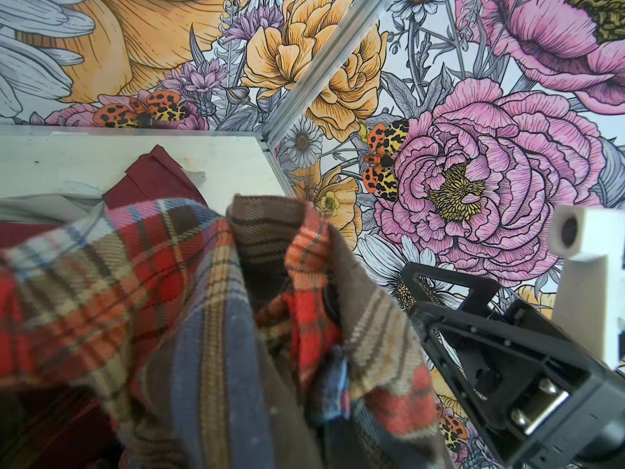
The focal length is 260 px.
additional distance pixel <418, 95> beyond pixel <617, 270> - 0.340 m
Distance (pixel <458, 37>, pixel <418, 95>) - 0.097 m
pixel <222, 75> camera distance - 0.477 m
